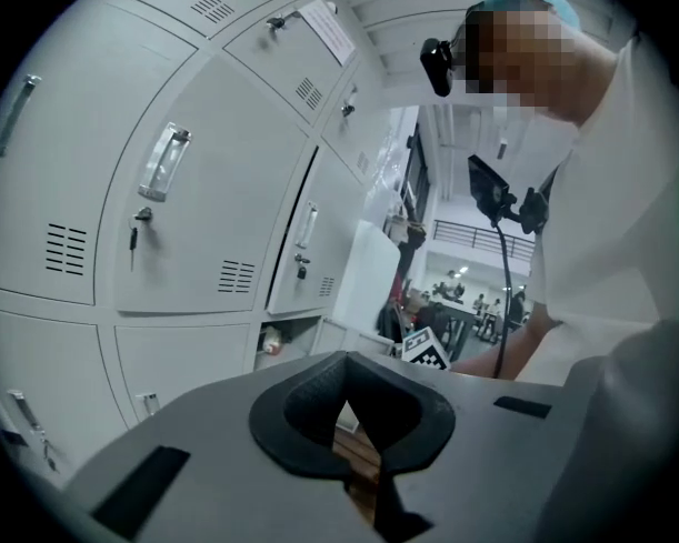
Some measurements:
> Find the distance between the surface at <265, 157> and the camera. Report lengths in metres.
0.265m.
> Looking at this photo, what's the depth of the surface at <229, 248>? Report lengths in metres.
0.259m.
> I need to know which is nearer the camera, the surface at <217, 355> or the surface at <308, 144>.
The surface at <217, 355>.
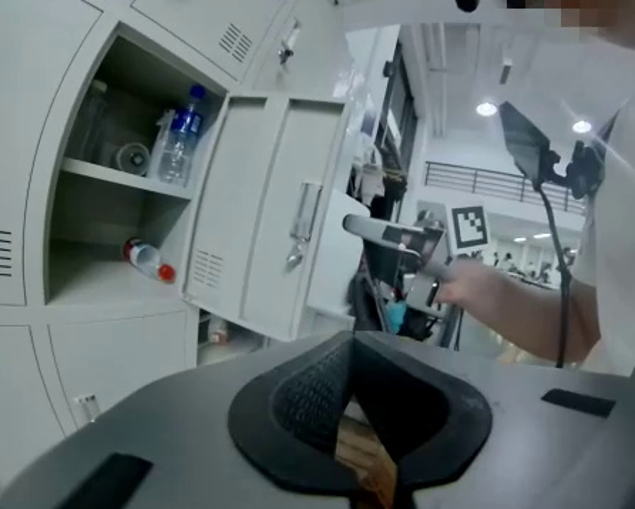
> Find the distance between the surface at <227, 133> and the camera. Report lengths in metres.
0.378m.
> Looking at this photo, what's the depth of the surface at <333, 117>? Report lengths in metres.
0.322m.
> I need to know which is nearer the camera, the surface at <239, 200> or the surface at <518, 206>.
The surface at <239, 200>.
